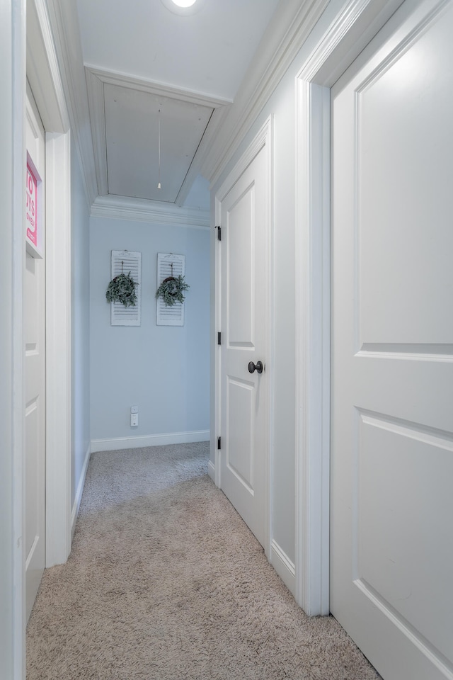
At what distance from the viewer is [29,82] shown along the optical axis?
4.24ft

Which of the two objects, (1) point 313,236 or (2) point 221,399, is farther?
(2) point 221,399

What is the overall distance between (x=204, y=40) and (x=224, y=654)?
91.6 inches

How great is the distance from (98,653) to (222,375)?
1470mm

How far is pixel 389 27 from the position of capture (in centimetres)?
99

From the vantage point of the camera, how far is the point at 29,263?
4.46 feet

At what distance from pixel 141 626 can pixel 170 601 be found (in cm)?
14

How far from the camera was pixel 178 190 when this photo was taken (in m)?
3.02

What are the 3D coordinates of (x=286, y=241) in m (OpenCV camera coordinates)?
(0.25, -0.41, 1.44)

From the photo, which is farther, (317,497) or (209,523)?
(209,523)

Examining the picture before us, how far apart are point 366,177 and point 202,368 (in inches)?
104

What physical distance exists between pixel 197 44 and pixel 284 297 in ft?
3.85

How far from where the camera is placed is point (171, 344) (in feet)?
11.2

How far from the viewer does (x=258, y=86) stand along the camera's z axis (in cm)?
163

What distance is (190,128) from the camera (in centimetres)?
215

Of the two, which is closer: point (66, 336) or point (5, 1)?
point (5, 1)

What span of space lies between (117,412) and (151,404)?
0.32 metres

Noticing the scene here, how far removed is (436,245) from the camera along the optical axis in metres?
0.87

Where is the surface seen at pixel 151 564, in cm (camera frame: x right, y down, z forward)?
(-33, 101, 156)

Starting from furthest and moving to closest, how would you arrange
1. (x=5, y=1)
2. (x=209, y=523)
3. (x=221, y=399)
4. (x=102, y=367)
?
(x=102, y=367)
(x=221, y=399)
(x=209, y=523)
(x=5, y=1)

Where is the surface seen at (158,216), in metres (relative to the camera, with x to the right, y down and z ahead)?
(-0.65, -1.18, 3.34)

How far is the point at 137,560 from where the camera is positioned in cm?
159

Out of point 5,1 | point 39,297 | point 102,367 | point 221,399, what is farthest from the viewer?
point 102,367
